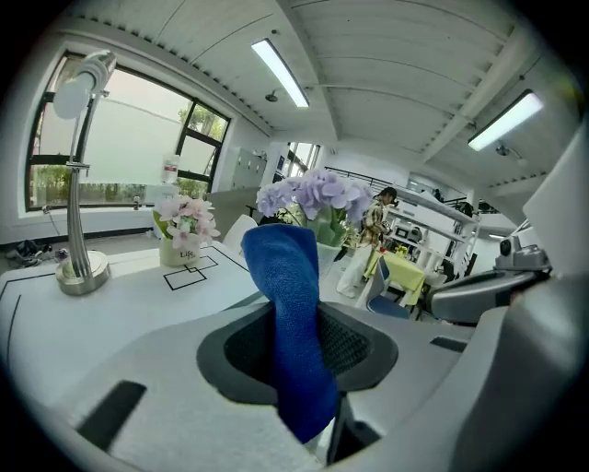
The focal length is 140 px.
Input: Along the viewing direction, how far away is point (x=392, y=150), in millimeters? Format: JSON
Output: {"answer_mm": 2420}
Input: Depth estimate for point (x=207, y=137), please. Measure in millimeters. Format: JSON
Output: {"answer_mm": 2338}
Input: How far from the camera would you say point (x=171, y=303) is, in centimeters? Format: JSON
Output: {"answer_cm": 21.7}
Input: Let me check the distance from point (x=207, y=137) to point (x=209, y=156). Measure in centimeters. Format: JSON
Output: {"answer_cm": 41.0}
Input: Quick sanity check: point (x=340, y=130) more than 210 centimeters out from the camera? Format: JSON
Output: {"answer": true}
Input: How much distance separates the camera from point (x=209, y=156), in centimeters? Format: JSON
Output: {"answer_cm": 259.8}
